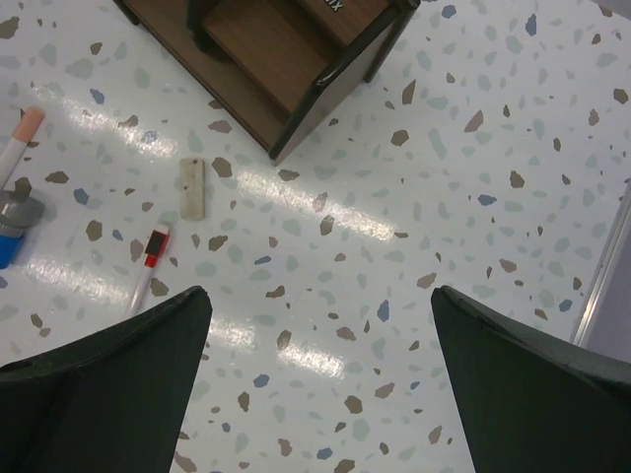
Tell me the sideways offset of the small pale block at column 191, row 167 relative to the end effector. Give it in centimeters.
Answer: 11.9 centimeters to the left
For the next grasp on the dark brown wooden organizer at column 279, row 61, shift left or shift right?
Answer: left
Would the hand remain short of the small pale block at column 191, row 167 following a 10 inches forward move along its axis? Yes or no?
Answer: no
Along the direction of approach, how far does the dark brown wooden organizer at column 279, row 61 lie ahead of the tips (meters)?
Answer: ~0.197 meters
